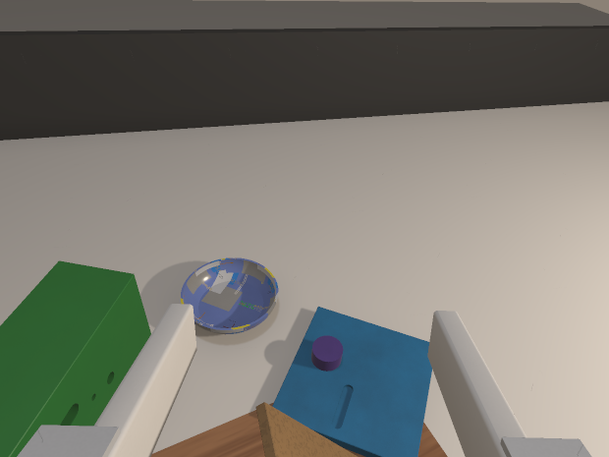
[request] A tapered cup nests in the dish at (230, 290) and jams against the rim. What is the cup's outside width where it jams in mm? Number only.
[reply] 105
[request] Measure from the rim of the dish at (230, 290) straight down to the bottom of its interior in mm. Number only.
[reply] 23
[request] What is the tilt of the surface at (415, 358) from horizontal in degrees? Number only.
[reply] 0
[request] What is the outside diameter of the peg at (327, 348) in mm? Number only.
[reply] 32
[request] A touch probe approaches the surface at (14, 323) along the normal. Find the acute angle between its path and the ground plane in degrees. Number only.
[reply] 90
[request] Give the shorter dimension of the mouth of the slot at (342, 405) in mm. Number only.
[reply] 10
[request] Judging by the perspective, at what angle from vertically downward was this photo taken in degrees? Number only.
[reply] 50
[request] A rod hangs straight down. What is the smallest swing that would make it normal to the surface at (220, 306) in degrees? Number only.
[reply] 0
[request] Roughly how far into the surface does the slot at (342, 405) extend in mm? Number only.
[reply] 3
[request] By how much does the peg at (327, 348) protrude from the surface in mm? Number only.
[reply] 17
